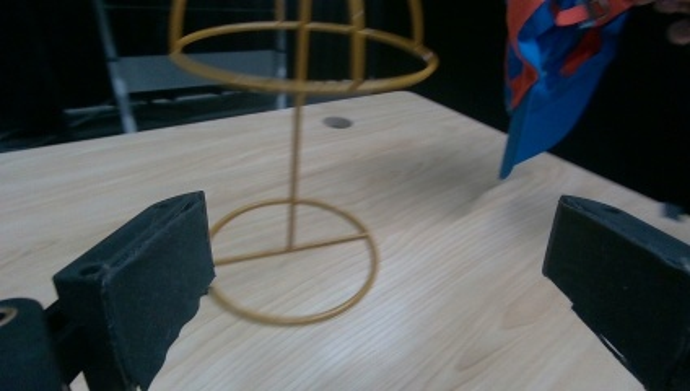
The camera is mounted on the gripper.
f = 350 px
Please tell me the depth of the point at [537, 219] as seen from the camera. roughly 41.5 centimeters
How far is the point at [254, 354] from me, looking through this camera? roughly 24.1 centimeters
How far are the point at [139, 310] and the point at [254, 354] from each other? roughly 20.1 centimeters
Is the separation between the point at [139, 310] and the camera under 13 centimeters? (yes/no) yes
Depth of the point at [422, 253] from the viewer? roughly 34.3 centimeters
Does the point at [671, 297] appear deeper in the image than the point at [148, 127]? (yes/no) no
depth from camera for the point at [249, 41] roughly 192.6 centimeters
